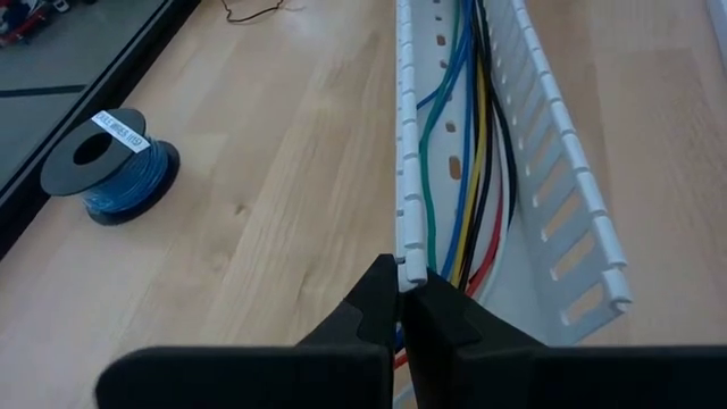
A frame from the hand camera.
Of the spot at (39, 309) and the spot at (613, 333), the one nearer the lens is the spot at (613, 333).
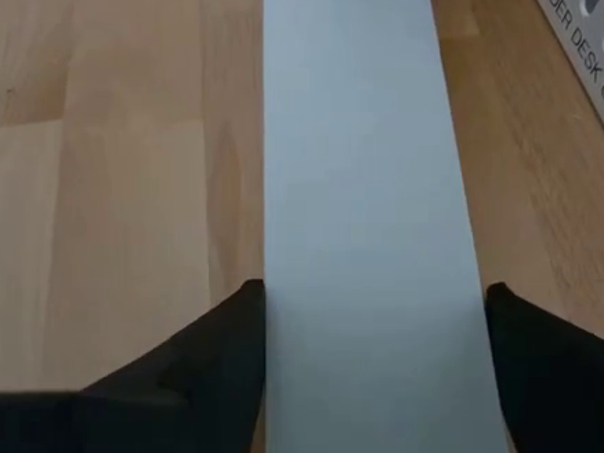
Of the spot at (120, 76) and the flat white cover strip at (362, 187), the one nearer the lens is the flat white cover strip at (362, 187).
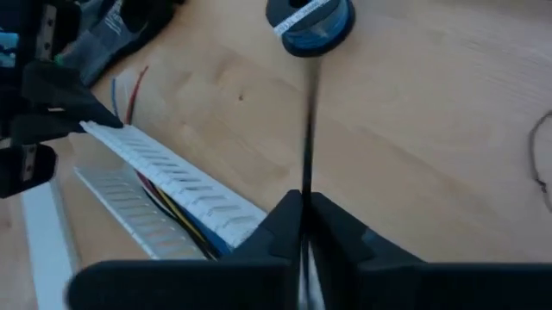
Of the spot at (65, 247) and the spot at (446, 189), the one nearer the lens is the spot at (446, 189).
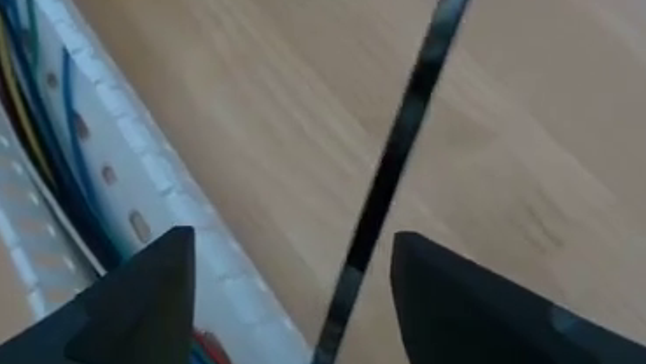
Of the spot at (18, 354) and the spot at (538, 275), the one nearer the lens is the spot at (18, 354).
